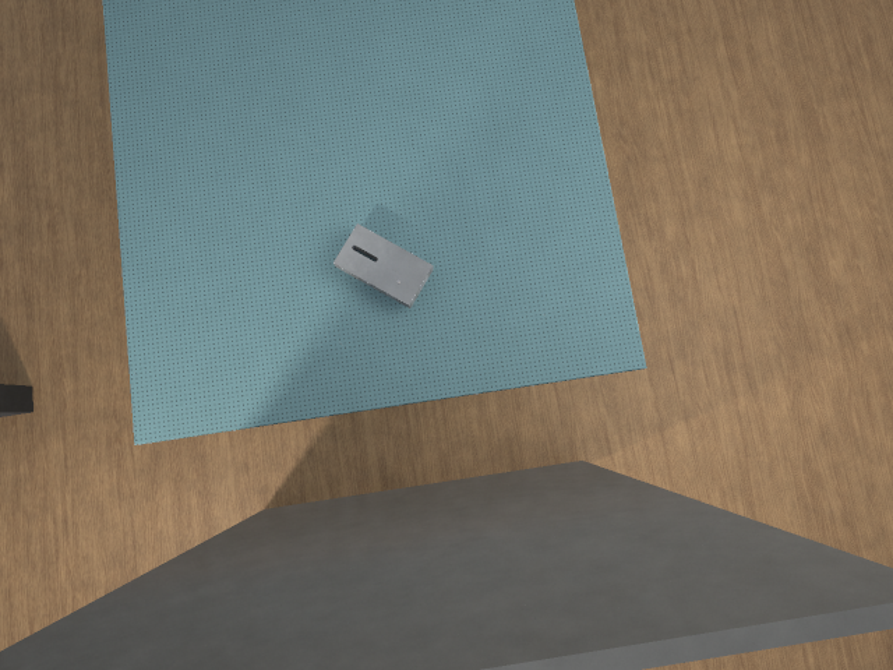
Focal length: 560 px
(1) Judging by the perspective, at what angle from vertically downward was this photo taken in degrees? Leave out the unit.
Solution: 8
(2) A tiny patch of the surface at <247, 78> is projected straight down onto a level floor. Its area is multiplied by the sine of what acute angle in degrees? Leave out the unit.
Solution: 90
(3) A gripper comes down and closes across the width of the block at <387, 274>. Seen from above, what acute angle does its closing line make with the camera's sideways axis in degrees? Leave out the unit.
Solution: 62
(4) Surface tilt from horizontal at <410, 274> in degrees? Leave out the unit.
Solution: 0
